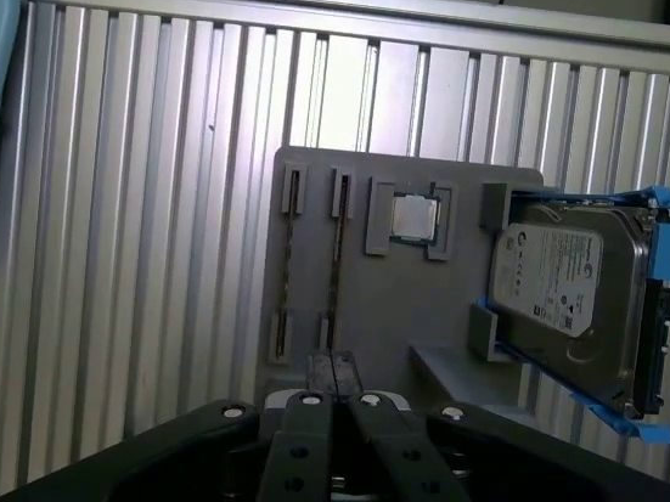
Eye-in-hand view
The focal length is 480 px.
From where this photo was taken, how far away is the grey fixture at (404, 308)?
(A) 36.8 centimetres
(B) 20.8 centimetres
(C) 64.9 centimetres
A
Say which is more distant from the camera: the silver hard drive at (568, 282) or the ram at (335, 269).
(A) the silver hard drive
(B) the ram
B
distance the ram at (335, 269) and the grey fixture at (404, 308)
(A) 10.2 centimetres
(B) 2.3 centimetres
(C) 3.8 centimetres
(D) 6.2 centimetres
D
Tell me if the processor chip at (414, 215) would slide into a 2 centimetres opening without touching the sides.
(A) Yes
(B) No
B
